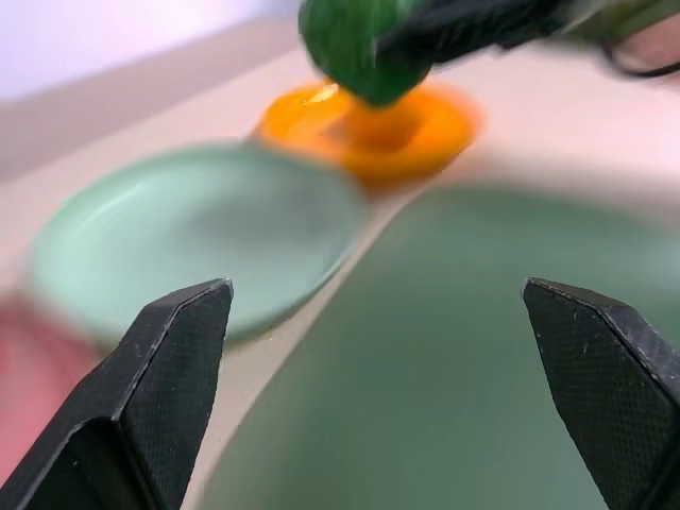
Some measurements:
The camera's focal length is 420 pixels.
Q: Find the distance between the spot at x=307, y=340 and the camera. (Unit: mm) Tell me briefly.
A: About 216 millimeters from the camera.
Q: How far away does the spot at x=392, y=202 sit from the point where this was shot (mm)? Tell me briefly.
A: It's 316 millimeters away.
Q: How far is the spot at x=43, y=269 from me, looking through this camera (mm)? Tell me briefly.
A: 260 millimeters, roughly.
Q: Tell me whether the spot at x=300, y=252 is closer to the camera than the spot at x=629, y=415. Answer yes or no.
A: No
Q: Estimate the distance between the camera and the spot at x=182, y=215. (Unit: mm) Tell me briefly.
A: Looks like 308 millimeters.
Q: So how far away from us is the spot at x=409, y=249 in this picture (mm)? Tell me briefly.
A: 271 millimeters, roughly.
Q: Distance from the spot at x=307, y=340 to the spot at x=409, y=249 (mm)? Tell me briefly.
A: 96 millimeters or so.
